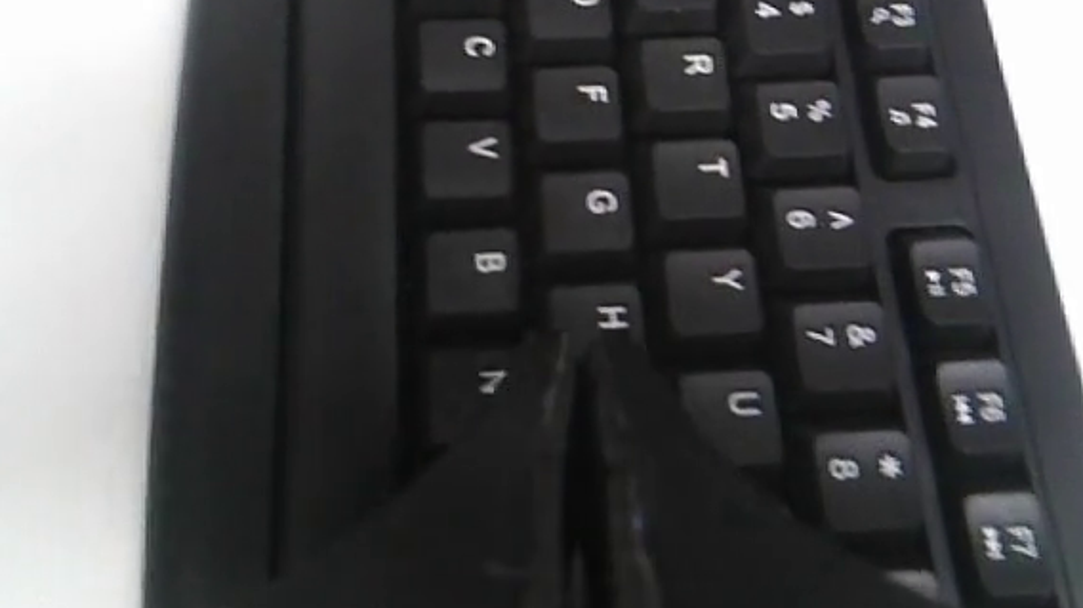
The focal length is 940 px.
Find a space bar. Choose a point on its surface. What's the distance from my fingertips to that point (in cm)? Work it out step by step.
Where the fingertips would meet: at (580, 448), depth ~ 12.0 cm
Space bar: at (338, 418), depth ~ 13.9 cm
Ahead = object depth - fingertip depth = 13.9 - 12.0 = 1.9 cm
Right of the fingertips ~ -3.5 cm
Down from the fingertips ~ 0.1 cm
Distance = sqrt(ahead**2 + right**2 + down**2) = sqrt(1.9**2 + (-3.5)**2 + 0.1**2) = 4.0 cm
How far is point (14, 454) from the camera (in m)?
0.151
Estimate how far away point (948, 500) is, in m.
0.138
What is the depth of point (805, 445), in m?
0.140
